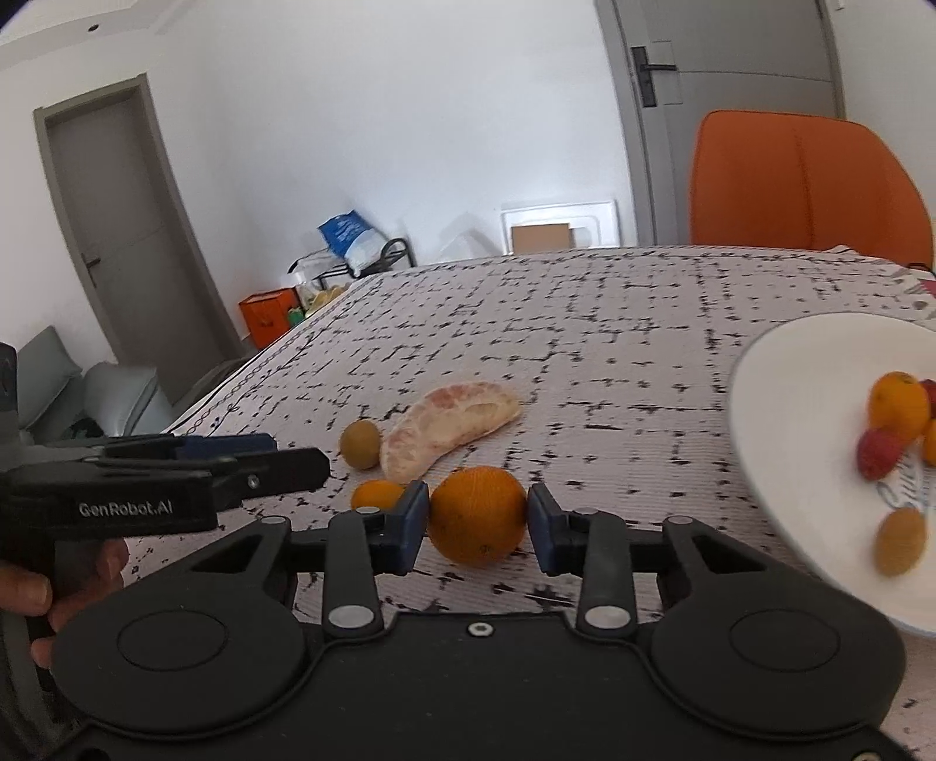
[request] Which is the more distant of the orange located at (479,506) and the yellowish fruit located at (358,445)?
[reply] yellowish fruit
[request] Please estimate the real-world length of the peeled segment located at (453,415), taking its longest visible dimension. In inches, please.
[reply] 3.3
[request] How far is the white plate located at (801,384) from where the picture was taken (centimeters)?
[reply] 18.6
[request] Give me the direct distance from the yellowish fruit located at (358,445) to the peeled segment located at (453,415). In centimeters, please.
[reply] 5.7
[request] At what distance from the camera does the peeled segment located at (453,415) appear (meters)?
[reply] 0.249
